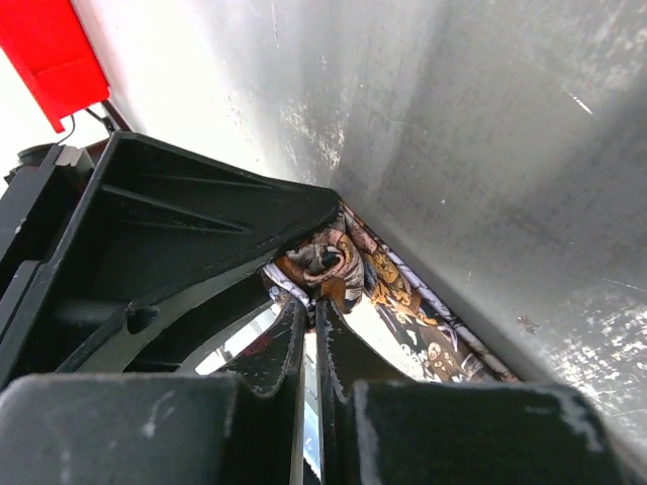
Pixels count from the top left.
Question: How far forward along the tool axis does the fabric at column 345, row 263 sit relative to the gripper's fingertips, in millimetres?
Answer: 10mm

Question: Identify whether the fabric at column 345, row 263 is left or right of the gripper in the image.
A. right
B. left
Answer: A

